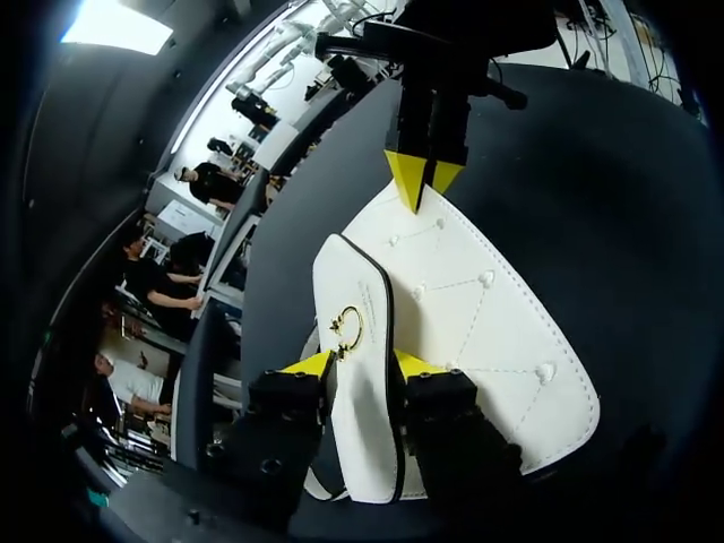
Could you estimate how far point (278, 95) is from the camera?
13.273 ft

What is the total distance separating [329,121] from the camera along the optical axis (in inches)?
50.90

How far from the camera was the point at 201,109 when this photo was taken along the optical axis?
3.695 metres

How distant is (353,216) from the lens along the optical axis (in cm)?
32.4

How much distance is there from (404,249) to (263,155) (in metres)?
1.642

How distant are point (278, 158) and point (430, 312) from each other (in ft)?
5.212

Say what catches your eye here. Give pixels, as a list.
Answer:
- gold ring clasp (347, 332)

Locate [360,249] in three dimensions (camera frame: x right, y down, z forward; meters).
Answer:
(-0.001, -0.015, 0.176)

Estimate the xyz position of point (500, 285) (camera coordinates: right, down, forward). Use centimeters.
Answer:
(6.1, 0.7, 9.3)

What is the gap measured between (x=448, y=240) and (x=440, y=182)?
0.050m

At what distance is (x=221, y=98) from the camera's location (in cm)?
376.0

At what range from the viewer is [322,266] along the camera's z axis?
20.1 cm

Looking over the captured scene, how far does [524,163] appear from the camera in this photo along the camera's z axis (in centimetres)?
16.0

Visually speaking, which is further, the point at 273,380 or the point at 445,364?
the point at 445,364

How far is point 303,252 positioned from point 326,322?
240mm

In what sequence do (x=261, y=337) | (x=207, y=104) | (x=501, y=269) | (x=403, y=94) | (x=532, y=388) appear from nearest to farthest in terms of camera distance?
(x=532, y=388) < (x=501, y=269) < (x=403, y=94) < (x=261, y=337) < (x=207, y=104)

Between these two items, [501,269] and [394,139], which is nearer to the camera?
[501,269]

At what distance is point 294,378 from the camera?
83 mm
